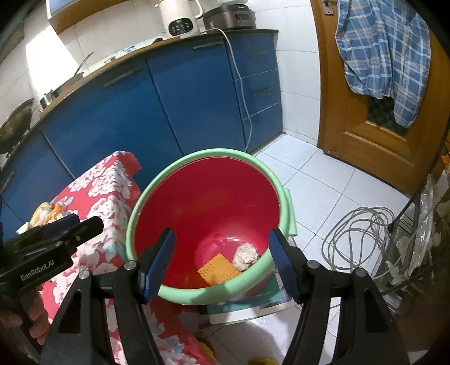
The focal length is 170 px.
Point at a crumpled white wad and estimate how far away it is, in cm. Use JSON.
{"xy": [246, 255], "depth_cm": 36.9}
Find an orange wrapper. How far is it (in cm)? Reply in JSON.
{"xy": [218, 271], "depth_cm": 37.9}
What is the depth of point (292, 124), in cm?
112.2
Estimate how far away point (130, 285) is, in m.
0.058
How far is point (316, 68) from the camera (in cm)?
69.6
